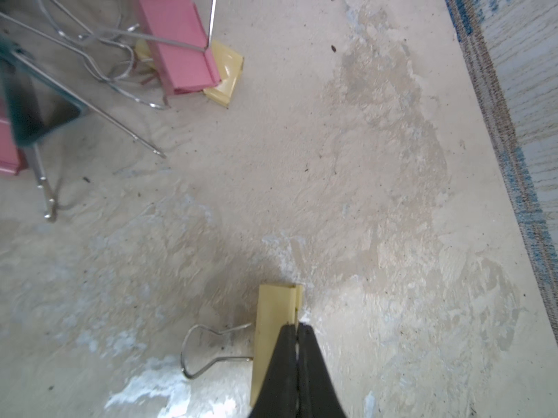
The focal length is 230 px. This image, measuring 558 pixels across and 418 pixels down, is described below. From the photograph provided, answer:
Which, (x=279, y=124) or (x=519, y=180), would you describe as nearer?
(x=279, y=124)

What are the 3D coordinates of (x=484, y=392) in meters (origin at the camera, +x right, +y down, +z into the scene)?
(0.164, 0.136, 0.176)

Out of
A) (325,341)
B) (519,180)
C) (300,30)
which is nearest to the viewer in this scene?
(325,341)

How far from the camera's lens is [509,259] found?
0.207 meters

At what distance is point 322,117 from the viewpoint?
16.0 centimetres

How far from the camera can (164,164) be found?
0.128m

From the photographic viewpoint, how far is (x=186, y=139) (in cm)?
13.2

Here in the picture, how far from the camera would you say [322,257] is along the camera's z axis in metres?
0.148

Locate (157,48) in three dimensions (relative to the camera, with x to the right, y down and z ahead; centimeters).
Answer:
(-5.3, -6.6, 10.7)

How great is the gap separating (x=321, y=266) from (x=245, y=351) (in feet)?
0.202

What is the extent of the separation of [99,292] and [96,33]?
0.384ft

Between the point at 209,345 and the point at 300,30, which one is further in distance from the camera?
the point at 300,30

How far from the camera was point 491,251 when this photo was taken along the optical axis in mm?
200

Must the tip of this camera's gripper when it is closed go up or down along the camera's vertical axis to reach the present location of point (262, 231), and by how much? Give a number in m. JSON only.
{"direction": "up", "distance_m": 0.038}

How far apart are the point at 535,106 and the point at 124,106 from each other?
344 mm

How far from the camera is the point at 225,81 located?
130 mm

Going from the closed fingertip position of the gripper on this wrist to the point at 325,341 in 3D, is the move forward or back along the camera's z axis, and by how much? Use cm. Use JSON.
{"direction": "forward", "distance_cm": 4.7}

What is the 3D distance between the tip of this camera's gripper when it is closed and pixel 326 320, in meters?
0.055

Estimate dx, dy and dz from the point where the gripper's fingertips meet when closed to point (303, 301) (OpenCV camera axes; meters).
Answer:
(0.008, 0.002, 0.046)

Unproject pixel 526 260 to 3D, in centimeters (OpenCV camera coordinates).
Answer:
(24.8, 4.8, 21.7)

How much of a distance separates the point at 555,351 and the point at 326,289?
0.867ft

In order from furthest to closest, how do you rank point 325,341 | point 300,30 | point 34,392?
point 300,30, point 325,341, point 34,392

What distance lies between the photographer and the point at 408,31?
7.83 inches

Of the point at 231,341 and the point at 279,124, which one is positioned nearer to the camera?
the point at 231,341

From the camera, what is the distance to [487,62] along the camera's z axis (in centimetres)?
23.8

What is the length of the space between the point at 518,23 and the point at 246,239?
1.054ft

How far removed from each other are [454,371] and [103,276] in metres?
0.237
